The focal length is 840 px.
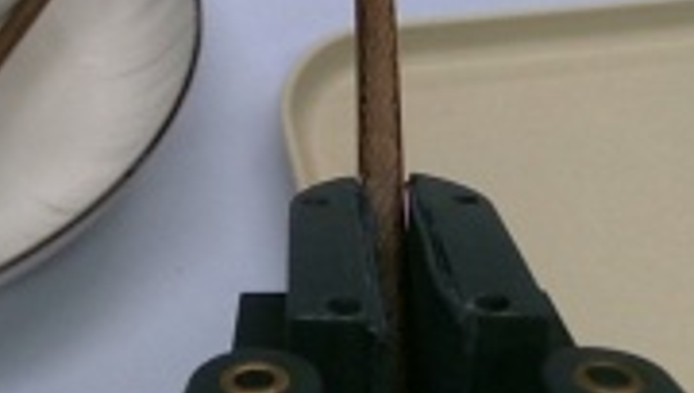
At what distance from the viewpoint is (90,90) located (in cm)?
22.4

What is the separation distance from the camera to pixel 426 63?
0.253 meters

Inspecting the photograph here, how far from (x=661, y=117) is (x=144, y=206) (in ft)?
0.502

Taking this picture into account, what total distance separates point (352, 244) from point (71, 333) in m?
0.124

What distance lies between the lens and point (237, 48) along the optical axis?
0.251m

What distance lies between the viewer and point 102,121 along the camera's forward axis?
217mm

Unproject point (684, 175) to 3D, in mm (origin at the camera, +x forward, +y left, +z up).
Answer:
(241, -94, 6)

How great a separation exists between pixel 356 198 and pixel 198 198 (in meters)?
0.125

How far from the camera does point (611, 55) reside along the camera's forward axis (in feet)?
0.875

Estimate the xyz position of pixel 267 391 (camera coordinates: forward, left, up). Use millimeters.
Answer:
(69, 7, -16)

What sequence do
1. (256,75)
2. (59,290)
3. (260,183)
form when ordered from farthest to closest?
(256,75), (260,183), (59,290)

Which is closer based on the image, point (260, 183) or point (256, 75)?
point (260, 183)

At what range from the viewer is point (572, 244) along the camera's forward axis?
221mm

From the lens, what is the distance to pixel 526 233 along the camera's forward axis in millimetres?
222

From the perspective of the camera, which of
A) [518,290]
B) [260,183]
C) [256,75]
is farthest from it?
[256,75]

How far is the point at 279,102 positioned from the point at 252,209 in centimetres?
3.0

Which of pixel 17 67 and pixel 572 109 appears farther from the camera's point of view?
pixel 572 109

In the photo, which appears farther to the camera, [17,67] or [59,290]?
[17,67]

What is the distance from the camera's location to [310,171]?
0.220 metres

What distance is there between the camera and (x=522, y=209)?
226mm

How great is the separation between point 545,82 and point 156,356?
142 mm

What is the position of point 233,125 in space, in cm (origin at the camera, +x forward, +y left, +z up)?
(23.4, 3.2, 2.0)
